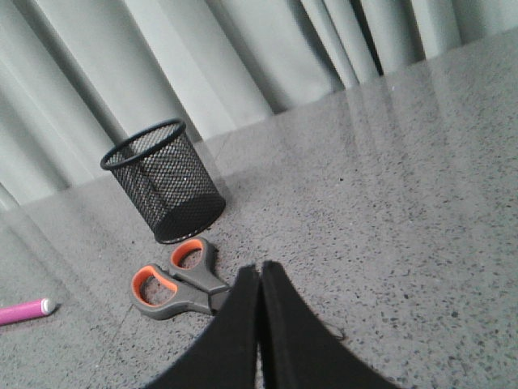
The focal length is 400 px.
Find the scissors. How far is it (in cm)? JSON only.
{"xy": [198, 291], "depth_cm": 29.1}
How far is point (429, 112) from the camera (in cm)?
39.9
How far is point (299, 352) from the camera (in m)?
0.070
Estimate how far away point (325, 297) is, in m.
0.246
